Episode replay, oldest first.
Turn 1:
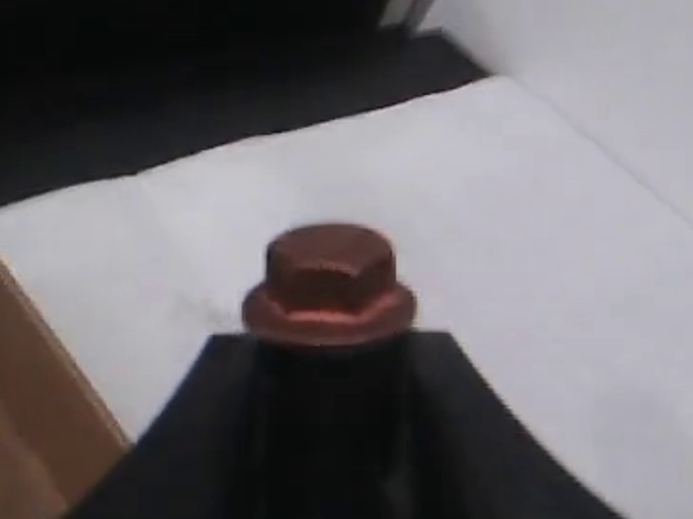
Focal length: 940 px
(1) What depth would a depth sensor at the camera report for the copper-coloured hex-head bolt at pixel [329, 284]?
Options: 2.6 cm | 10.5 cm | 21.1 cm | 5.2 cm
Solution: 10.5 cm
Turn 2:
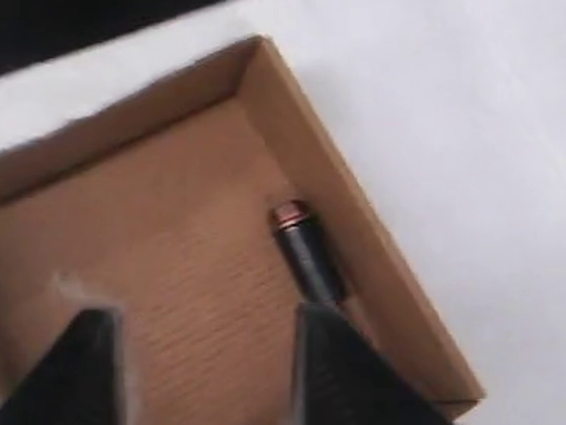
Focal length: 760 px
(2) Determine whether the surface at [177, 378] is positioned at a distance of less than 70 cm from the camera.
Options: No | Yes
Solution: Yes
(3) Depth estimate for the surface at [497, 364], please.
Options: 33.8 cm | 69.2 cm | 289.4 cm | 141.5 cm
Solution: 33.8 cm
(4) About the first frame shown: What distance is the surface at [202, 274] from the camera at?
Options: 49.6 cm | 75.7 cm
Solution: 49.6 cm
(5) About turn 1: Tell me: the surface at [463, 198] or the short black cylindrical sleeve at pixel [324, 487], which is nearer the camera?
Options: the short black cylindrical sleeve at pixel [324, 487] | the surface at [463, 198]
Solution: the short black cylindrical sleeve at pixel [324, 487]
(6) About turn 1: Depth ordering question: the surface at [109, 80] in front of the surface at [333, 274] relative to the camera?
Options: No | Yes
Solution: No
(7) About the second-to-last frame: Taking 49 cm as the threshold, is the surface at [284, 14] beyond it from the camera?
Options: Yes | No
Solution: Yes
